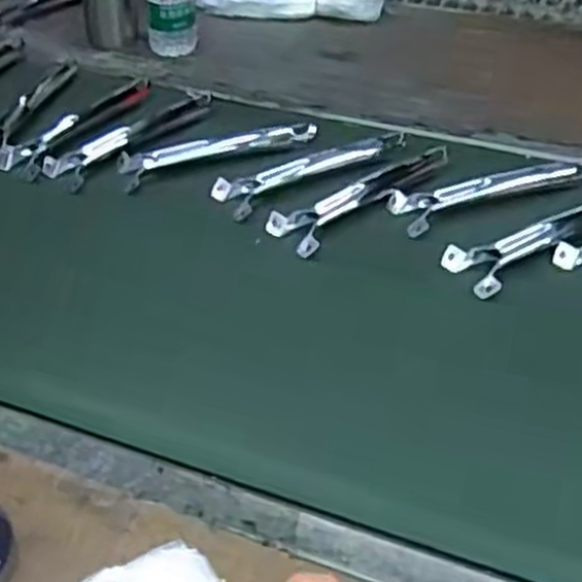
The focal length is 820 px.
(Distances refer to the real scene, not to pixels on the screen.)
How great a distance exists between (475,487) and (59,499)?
38.2cm

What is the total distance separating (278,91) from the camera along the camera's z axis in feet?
3.268

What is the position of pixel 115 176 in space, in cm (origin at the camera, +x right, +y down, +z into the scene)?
(-18.4, -12.0, 85.2)

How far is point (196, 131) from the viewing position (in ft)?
2.991

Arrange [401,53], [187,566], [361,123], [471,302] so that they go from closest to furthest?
[187,566] → [471,302] → [361,123] → [401,53]

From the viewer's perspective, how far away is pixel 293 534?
0.559m

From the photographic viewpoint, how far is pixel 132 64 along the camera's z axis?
104.7 centimetres

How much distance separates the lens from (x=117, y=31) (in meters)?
1.093

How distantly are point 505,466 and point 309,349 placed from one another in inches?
8.13

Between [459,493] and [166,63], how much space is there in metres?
0.644

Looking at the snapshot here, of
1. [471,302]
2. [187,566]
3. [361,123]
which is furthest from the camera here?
[361,123]

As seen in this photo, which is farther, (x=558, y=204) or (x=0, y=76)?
(x=0, y=76)

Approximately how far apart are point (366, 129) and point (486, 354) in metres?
0.301

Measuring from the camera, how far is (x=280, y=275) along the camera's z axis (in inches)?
30.72

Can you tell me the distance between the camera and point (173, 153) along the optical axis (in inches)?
34.39

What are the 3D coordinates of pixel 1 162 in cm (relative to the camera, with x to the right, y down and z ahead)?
(-31.3, -13.9, 87.0)

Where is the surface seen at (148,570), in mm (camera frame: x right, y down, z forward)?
(-89, 175, 517)

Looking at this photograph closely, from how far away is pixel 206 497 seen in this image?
0.577 meters

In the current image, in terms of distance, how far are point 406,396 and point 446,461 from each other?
7.0 centimetres

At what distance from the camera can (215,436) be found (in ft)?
2.739

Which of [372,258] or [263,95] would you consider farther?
[263,95]

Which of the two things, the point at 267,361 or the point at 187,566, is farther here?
the point at 267,361

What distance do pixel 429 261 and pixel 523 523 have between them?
249 mm
